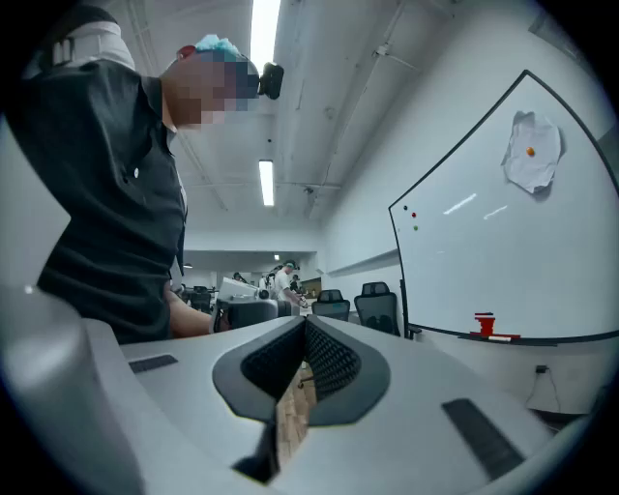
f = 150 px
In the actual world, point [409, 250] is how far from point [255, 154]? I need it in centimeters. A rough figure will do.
250 cm
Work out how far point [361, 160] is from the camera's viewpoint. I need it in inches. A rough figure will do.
80 in
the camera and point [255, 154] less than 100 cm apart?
no
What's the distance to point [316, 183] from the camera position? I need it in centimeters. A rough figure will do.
273 cm
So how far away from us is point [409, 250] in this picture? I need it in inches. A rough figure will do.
34 in
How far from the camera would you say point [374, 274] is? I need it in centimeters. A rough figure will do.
197 cm
